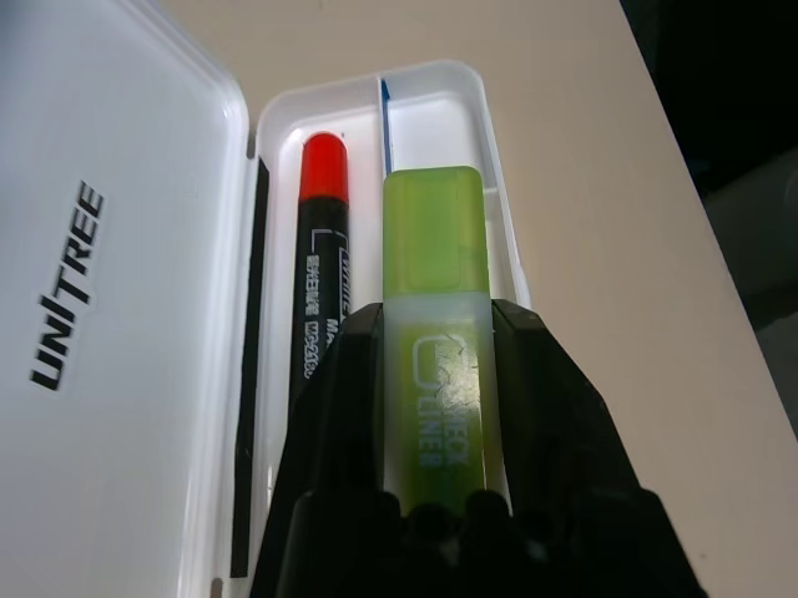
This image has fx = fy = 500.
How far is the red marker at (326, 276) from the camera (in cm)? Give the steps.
Physical size ~ 1.7 cm
Edge pixels: (294, 275), (348, 278)
Size in pixels = sqrt((348 - 294)**2 + (278 - 275)**2) = 54 px
Distance from the camera = focal length * physical size / size in pixels = 500 * 1.7 / 54 = 15.7 cm
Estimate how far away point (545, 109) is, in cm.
18.7
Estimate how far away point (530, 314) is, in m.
0.107
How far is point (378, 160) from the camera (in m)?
0.181
